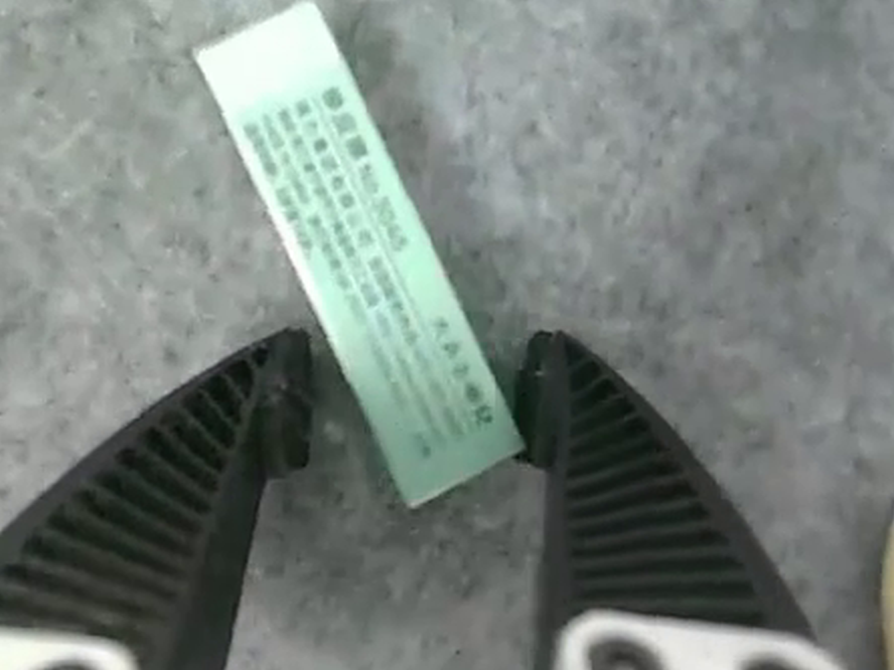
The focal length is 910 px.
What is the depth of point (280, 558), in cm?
11.8
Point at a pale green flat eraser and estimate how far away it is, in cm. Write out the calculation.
Pixel: (357, 254)
Opposite edges: (254, 25), (468, 480)
Apparent size = √((468 − 254)² + (480 − 25)²) = 503 px
True size ≈ 6.5 cm
Depth = focal length × true size ÷ apparent size = 910 × 6.5 ÷ 503 = 11.8 cm
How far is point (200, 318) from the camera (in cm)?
11.7
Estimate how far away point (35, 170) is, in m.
0.115
